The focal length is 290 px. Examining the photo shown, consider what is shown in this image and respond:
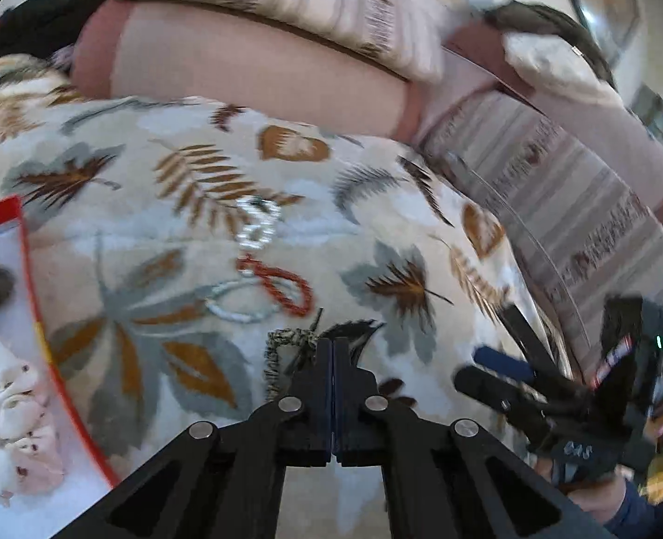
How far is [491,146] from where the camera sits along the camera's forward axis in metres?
0.58

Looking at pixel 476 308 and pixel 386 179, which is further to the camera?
pixel 386 179

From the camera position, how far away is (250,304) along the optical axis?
0.21 metres

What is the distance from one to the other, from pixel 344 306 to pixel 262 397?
11.1 centimetres

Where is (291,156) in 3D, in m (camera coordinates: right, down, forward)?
(-0.055, -0.158, 0.374)

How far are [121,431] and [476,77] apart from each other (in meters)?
0.98

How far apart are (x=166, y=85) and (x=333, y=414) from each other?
1.766 feet

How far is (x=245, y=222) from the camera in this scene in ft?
0.83

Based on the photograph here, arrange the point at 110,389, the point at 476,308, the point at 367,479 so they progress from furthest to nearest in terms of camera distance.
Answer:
the point at 476,308 > the point at 367,479 > the point at 110,389

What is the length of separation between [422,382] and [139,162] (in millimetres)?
349

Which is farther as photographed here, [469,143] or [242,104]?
[469,143]

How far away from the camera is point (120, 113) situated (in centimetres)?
26.9

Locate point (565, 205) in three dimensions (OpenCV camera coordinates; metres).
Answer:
(0.490, -0.134, 0.438)

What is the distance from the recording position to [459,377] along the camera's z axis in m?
0.15

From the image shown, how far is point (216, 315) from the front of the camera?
18.6cm

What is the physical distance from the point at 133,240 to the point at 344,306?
0.18 metres

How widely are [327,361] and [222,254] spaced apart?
15.4 cm

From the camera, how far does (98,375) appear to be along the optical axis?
0.381 feet

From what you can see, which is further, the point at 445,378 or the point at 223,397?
the point at 445,378

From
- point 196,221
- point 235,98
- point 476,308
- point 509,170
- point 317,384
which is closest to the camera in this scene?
point 317,384

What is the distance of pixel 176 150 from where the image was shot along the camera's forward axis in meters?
0.27

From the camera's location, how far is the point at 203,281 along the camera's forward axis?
196mm

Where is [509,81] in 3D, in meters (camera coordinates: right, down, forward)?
(0.496, -0.528, 0.556)
